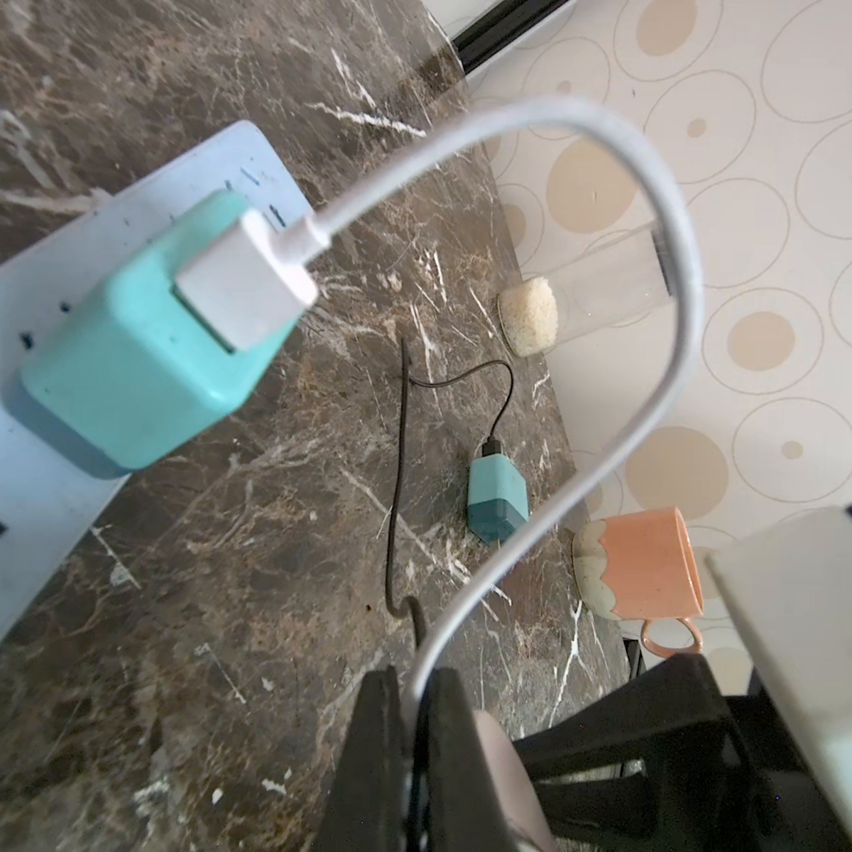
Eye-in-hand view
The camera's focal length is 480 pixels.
If this picture were projected onto a translucent screen, which side would the orange cup seen at (x=638, y=581) be on for someone watching from behind it: right or left?
Left.
If a laser pointer held at the orange cup seen at (x=638, y=581) put its dot on the teal charger seen at (x=132, y=374), in which direction across the image was it shining, left or right?
Left.
The teal charger seen at (x=132, y=374) would linger in the frame longest under a pan in which direction, right or left?
Left.
